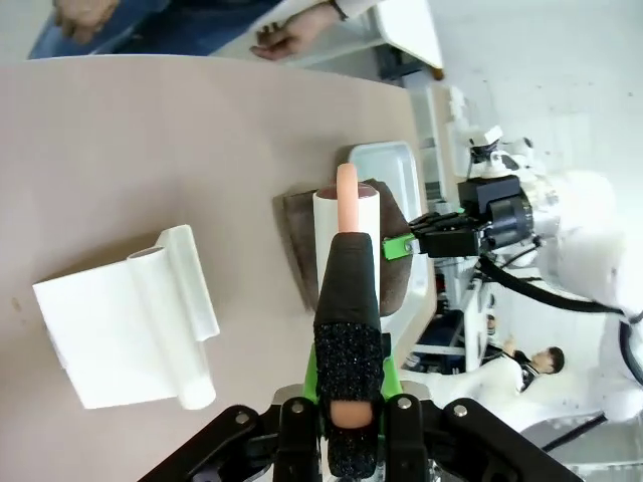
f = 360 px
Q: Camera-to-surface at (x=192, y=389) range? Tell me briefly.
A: It's roughly 8.5 in from the lens.
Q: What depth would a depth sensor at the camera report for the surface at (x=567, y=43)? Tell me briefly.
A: Depth: 93.8 in.
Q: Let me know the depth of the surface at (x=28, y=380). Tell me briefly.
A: It's roughly 7.3 in from the lens.
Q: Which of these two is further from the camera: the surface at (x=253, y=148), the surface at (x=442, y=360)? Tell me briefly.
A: The surface at (x=442, y=360), it's more distant.
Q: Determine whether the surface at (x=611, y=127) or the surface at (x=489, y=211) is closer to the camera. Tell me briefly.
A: The surface at (x=489, y=211) is nearer.
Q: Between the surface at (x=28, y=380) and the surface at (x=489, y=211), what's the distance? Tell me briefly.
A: ~18.2 in
